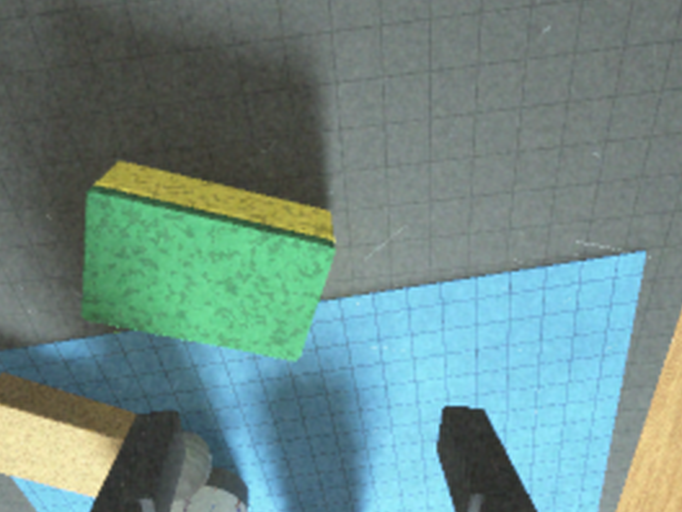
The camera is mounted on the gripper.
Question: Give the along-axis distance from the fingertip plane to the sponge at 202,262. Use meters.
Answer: about 0.089 m

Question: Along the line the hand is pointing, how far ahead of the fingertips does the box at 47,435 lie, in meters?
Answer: about 0.110 m

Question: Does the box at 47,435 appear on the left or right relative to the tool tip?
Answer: left

